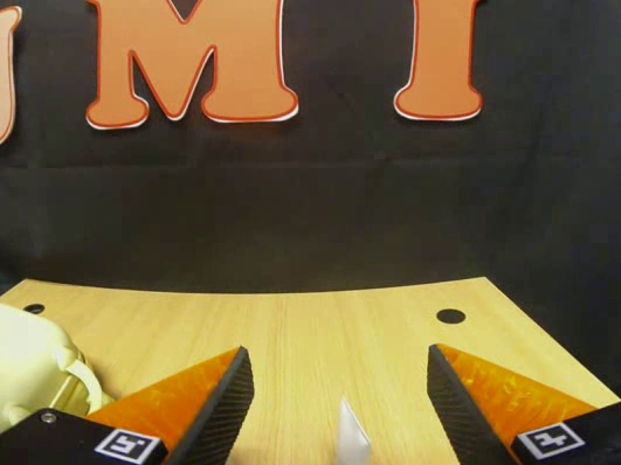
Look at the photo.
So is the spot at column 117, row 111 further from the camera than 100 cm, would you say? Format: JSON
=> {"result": false}
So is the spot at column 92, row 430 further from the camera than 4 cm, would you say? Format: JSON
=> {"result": true}
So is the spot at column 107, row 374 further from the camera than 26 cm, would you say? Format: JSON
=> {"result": true}
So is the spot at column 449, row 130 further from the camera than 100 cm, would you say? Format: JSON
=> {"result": false}
